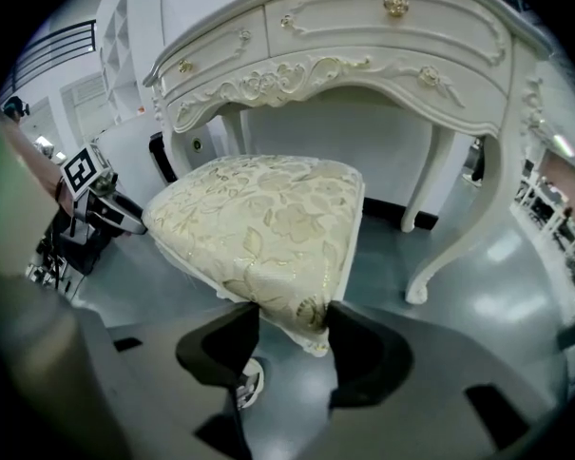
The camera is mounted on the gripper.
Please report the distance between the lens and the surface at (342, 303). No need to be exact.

8 cm.

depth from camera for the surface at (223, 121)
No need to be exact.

58 cm.

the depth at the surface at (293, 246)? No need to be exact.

10 cm.

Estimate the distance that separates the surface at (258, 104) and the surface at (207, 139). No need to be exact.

67 cm.

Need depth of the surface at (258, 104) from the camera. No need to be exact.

22 cm.

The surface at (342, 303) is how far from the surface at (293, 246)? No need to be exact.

5 cm.

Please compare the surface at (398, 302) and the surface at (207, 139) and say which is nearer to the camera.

The surface at (398, 302).

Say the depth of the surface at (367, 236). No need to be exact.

62 cm.

